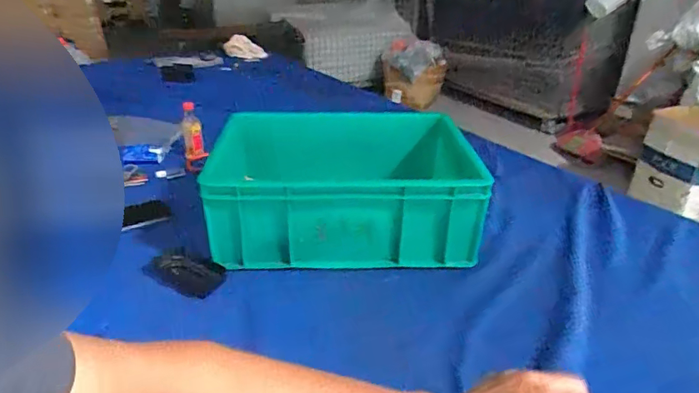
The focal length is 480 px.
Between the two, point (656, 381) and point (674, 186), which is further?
point (674, 186)

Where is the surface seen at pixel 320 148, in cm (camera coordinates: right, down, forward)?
(-5.9, -9.7, 97.1)

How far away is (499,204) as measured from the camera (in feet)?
2.907

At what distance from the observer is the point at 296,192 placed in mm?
640

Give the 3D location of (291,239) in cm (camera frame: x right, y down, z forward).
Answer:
(-8.2, 6.0, 67.8)

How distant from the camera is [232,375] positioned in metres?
0.356

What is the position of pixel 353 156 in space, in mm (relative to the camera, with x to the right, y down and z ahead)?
(9, -85, 1003)

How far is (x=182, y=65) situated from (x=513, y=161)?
1.223 meters

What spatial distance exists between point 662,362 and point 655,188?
1.756 meters

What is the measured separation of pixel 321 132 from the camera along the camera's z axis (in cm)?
95.4

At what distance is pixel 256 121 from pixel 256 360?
0.594m

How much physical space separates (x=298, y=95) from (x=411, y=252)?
1171 millimetres

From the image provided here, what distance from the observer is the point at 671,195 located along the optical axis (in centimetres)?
198.4

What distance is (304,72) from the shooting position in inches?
66.97

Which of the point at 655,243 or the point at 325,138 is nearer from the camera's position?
the point at 655,243

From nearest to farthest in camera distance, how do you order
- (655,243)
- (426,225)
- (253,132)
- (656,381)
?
(656,381) → (426,225) → (655,243) → (253,132)

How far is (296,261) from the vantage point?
0.696 metres

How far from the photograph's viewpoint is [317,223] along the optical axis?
0.670 metres

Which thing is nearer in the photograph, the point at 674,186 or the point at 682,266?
the point at 682,266

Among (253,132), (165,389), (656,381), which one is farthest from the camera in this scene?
(253,132)

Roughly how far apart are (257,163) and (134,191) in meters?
0.238

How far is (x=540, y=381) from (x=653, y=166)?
203.4 centimetres

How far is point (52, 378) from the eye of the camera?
255 mm
